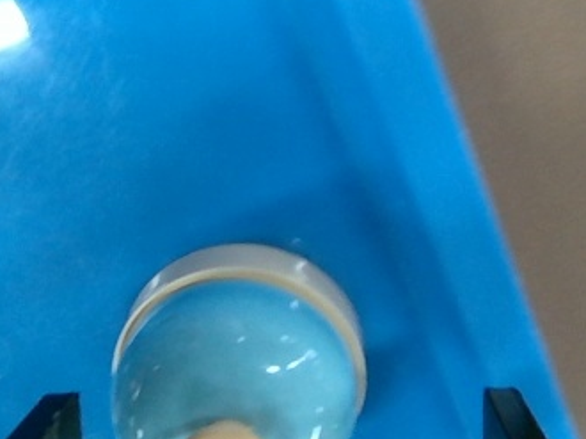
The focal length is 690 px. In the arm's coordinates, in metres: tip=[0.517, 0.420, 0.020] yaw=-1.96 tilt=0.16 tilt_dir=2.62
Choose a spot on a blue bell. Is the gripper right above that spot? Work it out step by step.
Blue bell: pixel (238, 374)
Spot straight below the gripper: (281, 404)
Error right in the image ≈ -0.007 m
Error up in the image ≈ 0.020 m
Image right, in the arm's axes = (cos(yaw), sin(yaw)) = (cos(-1.96), sin(-1.96)) = (-0.379, -0.925)
Image up, in the arm's axes = (-sin(yaw), cos(yaw)) = (0.925, -0.379)
Move = error right × image right + error up × image up = -0.007 × (-0.379, -0.925) + 0.020 × (0.925, -0.379) = (0.021, -0.001) m
Target = tip + move = (0.517, 0.420) + (0.021, -0.001) = (0.538, 0.419) m
Distance to move = √(0.021² + (-0.001)²) = 0.021 m
Lined up (within 0.02 m)? 0.021 ≥ 0.02, so no
